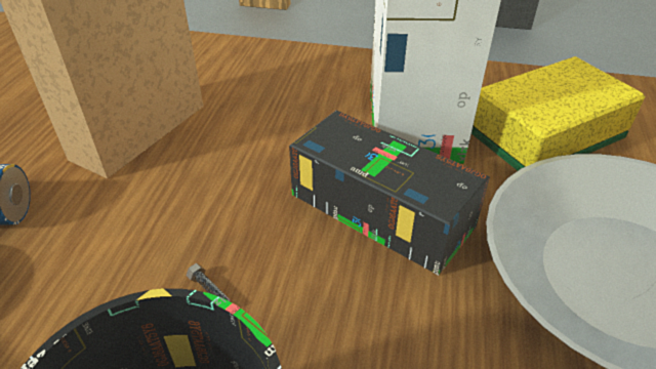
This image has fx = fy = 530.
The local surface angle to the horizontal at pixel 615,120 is 90 deg.
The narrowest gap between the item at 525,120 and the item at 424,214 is 5.6 cm.
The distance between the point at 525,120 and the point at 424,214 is 10.6 cm.
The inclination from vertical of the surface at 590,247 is 90 deg.
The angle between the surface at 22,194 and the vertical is 5 deg.
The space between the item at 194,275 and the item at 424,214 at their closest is 7.0 cm.
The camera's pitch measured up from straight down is 48 deg.
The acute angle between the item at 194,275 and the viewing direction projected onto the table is 44 deg.
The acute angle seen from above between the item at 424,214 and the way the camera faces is 52 deg.
